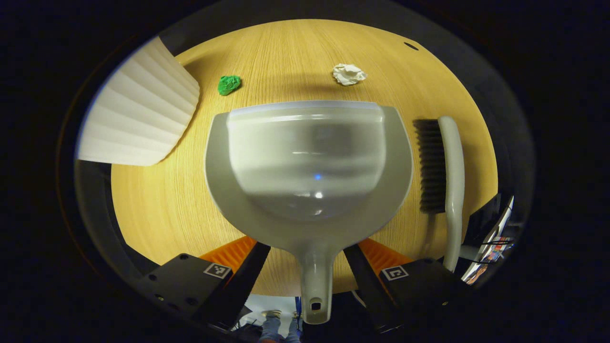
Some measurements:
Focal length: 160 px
The depth of the grey dustpan at (310, 157) is 14.8 centimetres.
The camera sees the spot at pixel (265, 162) at a depth of 14.8 centimetres.
The real-world distance between the spot at pixel (247, 249) and the spot at pixel (297, 141) is approximately 12.2 centimetres.
Looking at the spot at pixel (402, 265) and the spot at pixel (273, 164), the one further back is the spot at pixel (273, 164).
Of the spot at pixel (247, 249) and the spot at pixel (297, 141), the one with the larger depth is the spot at pixel (297, 141).
The depth at the spot at pixel (337, 161) is 14.7 centimetres.
